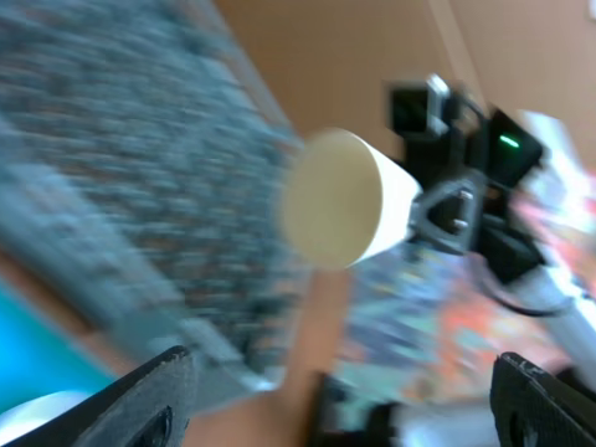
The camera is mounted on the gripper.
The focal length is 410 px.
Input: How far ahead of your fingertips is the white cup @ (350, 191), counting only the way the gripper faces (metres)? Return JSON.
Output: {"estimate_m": 0.138}
